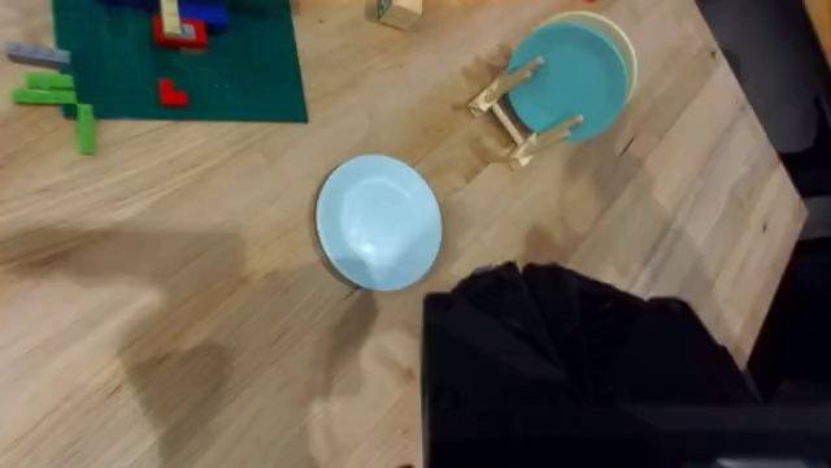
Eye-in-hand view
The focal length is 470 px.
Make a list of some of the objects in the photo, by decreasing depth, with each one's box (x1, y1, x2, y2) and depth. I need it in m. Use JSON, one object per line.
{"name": "light blue plate", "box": [509, 23, 628, 142], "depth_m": 0.431}
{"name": "light blue plate", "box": [317, 155, 441, 290], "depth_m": 0.396}
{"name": "green baseplate", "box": [53, 0, 308, 122], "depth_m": 0.365}
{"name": "red toy block", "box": [152, 14, 208, 48], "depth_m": 0.340}
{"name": "red toy block", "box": [158, 78, 188, 107], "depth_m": 0.325}
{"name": "green toy block", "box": [77, 104, 95, 155], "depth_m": 0.301}
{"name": "gray toy block", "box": [5, 42, 70, 70], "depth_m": 0.294}
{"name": "green toy block", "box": [26, 73, 74, 91], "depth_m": 0.293}
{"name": "green toy block", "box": [12, 88, 77, 105], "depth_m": 0.289}

